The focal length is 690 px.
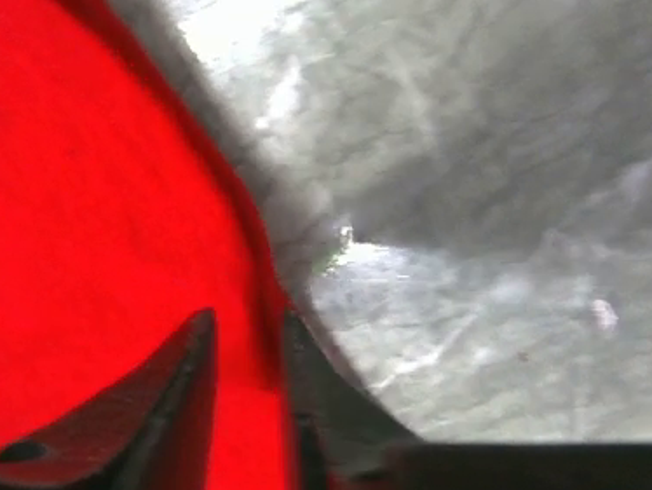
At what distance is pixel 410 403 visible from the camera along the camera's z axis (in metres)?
0.18

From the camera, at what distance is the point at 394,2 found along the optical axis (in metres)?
0.13

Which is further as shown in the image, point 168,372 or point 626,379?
point 626,379

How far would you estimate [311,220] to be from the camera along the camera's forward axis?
164 millimetres

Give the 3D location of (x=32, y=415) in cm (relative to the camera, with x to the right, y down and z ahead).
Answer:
(-10.3, 6.0, 23.2)

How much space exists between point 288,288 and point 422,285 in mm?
35

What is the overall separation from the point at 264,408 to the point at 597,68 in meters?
0.12

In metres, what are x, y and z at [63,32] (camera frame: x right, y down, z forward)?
(-0.059, -0.048, 0.149)

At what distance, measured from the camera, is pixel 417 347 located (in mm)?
173

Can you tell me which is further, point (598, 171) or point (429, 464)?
point (598, 171)

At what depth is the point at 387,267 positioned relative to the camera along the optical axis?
16.4cm

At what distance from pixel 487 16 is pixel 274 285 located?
0.08m

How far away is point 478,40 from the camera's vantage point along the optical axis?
0.13 metres

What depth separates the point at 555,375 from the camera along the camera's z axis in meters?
0.17

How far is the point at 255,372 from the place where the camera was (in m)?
0.19

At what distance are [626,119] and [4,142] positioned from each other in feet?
0.48

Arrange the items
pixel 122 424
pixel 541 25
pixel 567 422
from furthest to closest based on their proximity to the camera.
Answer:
pixel 567 422, pixel 541 25, pixel 122 424

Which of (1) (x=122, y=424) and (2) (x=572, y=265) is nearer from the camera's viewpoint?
(1) (x=122, y=424)

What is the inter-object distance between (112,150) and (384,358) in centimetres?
8.6

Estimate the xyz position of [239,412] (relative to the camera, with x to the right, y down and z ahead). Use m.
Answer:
(-0.025, 0.049, 0.199)

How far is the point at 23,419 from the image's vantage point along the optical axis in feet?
0.77

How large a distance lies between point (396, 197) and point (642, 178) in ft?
0.16

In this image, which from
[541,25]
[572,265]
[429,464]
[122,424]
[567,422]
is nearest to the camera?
[429,464]
